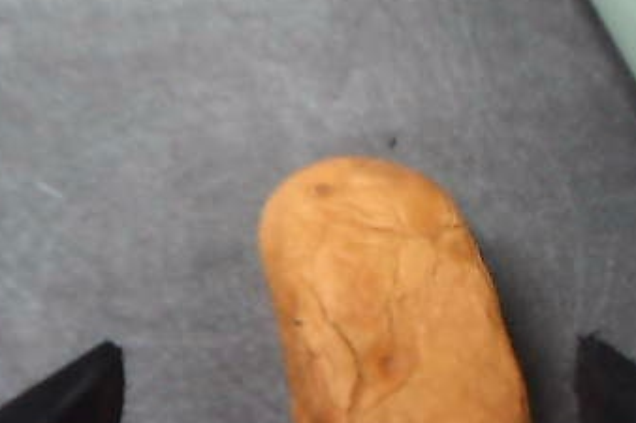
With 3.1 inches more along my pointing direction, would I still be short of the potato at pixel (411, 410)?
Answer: no
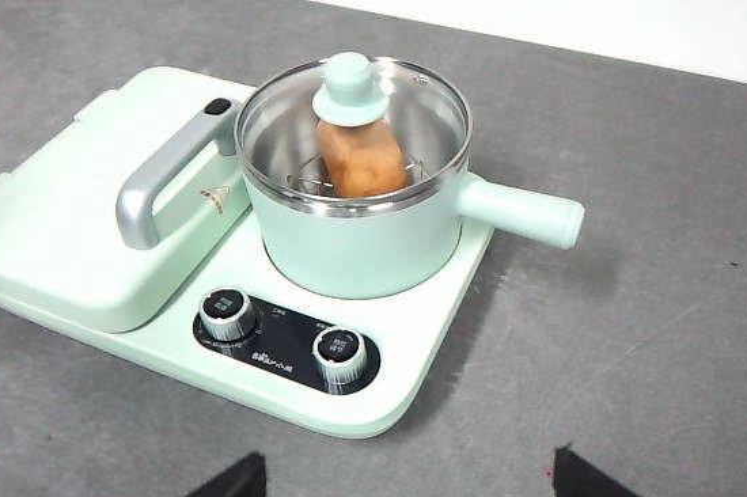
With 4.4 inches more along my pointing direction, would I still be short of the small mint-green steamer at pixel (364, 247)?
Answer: yes
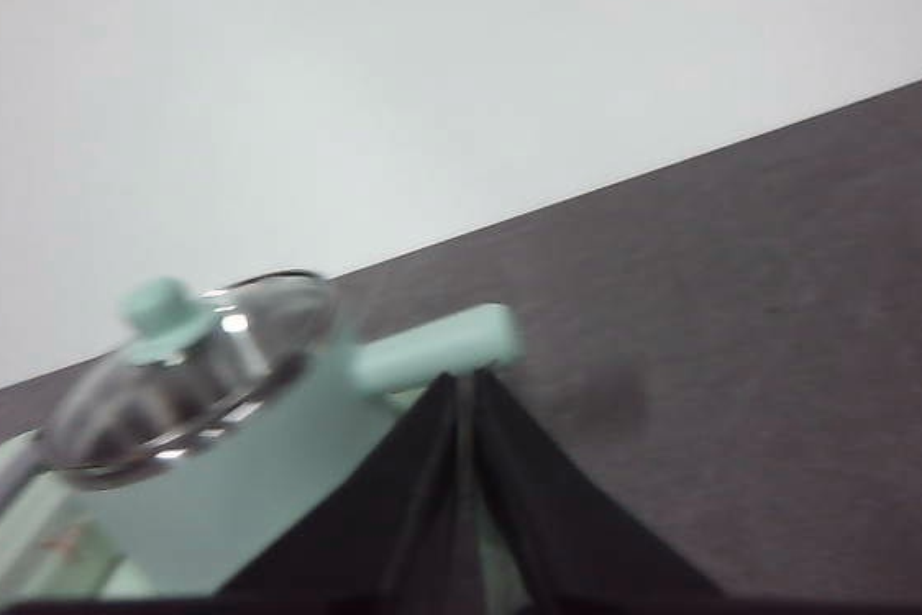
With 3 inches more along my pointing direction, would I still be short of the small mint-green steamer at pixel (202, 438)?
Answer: yes
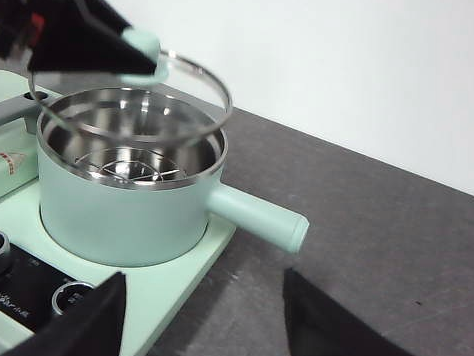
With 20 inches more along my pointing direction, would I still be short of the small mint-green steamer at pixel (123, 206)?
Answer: no
